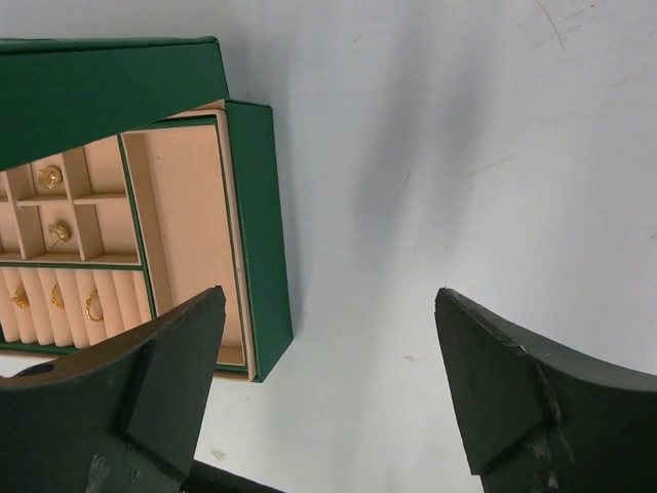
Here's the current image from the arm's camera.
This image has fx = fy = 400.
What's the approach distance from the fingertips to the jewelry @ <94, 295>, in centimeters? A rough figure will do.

Approx. 7 cm

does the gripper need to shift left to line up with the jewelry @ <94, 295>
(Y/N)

Y

